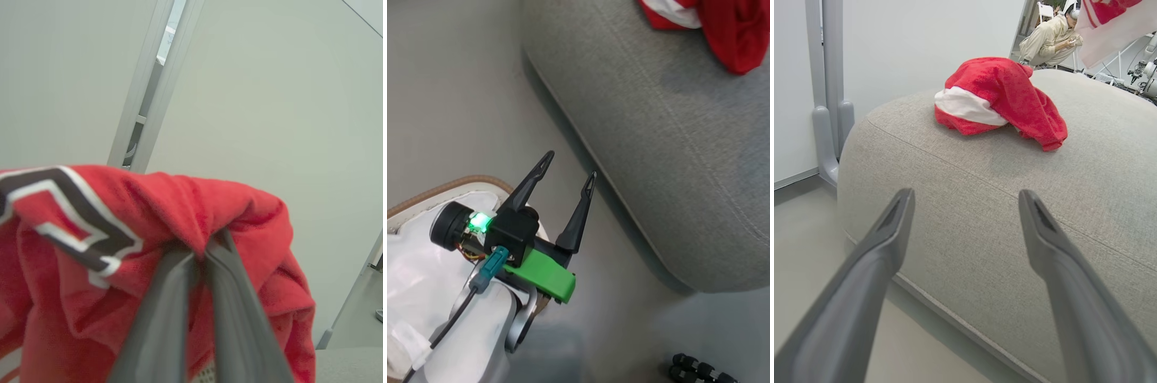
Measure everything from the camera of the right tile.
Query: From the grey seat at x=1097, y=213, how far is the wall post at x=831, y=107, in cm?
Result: They're about 65.1 cm apart.
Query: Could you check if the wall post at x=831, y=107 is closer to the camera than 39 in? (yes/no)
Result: yes
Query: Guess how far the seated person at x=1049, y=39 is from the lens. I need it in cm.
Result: Somewhere near 258.8 cm.
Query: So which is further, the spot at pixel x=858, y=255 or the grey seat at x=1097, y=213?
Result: The grey seat at x=1097, y=213 is further away.
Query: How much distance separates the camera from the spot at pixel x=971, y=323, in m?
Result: Approximately 0.386 m.
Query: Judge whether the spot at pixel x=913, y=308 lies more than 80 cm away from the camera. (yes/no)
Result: no
